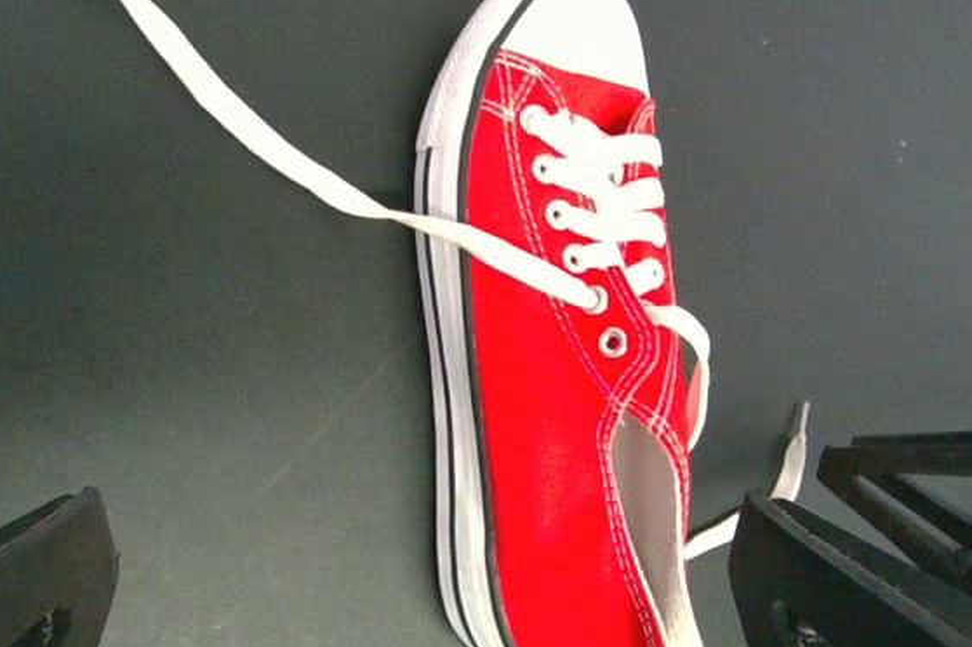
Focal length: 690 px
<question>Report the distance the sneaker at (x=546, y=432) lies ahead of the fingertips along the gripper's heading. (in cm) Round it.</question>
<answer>about 10cm</answer>
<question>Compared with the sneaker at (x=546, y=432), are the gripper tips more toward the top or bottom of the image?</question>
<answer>bottom</answer>
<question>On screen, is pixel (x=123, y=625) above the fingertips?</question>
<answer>no</answer>
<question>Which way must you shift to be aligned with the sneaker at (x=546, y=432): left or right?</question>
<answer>right</answer>
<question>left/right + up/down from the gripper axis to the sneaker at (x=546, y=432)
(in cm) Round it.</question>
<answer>right by 4cm, down by 6cm</answer>
